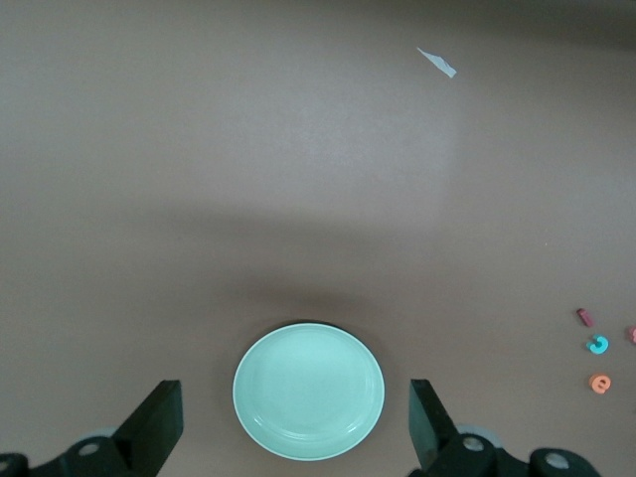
Query: How far are pixel x=28, y=169 and pixel x=562, y=371 from each other? Answer in cm.
Result: 75.0 cm.
Query: Could you estimate how far pixel x=583, y=269 is from the camera? Answer in cm.
Result: 50.6 cm.
Query: Need depth of pixel x=313, y=366 from the camera. Answer in cm.
Result: 51.7 cm.
